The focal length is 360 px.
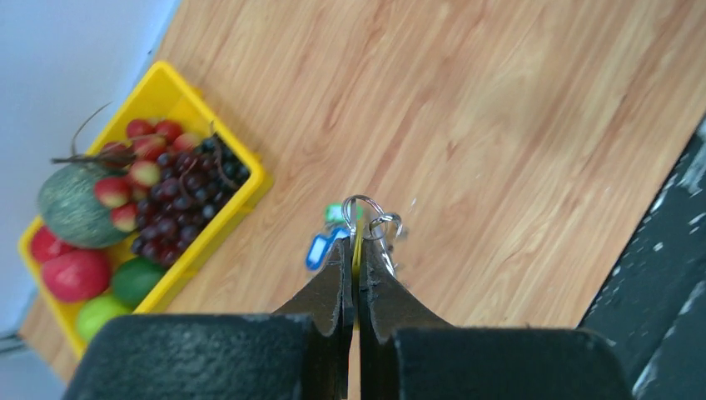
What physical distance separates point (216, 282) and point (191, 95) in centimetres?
25.6

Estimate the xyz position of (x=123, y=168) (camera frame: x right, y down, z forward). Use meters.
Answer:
(-0.310, -0.046, 0.469)

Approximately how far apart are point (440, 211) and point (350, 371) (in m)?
0.368

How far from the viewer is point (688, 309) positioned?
1.096 ft

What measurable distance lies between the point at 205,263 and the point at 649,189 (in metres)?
0.544

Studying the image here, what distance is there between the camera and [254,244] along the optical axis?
0.491 m

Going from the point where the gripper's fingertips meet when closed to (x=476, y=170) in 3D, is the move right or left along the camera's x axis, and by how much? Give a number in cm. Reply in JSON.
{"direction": "right", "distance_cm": 13.5}

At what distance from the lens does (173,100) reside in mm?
538

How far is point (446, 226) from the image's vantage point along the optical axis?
0.415 meters

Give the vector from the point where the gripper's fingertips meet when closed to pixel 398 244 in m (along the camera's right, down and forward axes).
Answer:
(0.048, 0.032, 0.283)

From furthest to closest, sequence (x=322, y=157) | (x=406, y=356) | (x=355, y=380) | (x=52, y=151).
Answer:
(x=52, y=151), (x=322, y=157), (x=355, y=380), (x=406, y=356)

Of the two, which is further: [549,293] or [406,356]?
[549,293]

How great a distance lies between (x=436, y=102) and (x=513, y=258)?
0.201 meters

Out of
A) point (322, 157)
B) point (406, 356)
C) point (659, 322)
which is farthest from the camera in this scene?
point (322, 157)

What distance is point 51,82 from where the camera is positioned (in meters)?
0.510

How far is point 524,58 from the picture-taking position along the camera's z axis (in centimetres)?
40.8

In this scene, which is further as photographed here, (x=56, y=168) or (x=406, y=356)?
(x=56, y=168)

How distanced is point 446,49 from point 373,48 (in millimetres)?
94

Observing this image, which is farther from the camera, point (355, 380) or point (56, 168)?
point (56, 168)

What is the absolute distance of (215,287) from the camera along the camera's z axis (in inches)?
19.79

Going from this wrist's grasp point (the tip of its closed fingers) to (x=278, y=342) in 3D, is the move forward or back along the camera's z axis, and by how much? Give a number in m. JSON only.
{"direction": "back", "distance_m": 0.117}

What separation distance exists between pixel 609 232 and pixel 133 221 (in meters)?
0.549

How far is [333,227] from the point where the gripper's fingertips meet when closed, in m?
0.307

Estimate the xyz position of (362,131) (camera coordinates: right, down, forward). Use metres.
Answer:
(0.004, -0.092, 0.459)

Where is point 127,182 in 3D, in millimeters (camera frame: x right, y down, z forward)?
(-292, -26, 449)

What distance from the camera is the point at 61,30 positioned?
491 millimetres

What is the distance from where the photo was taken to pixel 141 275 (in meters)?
0.474
